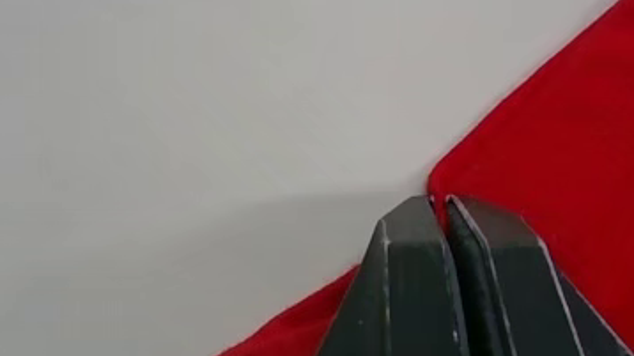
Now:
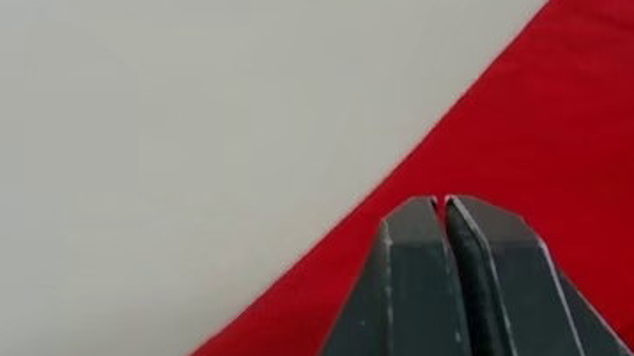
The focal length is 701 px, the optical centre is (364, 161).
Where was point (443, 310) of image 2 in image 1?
on the gripper
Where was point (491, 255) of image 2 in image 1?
on the gripper
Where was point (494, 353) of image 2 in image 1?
on the gripper
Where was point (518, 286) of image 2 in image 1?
on the gripper
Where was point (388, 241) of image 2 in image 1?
on the gripper
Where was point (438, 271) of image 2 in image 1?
on the gripper
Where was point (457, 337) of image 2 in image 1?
on the gripper
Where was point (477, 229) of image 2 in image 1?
on the gripper
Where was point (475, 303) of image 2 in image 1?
on the gripper
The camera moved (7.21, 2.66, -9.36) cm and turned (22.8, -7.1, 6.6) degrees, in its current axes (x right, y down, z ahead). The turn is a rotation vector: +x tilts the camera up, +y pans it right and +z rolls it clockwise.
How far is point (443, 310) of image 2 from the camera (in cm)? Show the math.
Same point in image 1: it moves with the camera, so can't triangulate
Depth by eye ≈ 6.6 cm
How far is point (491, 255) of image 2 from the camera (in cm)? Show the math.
Same point in image 1: it moves with the camera, so can't triangulate
Depth by eye ≈ 7.3 cm
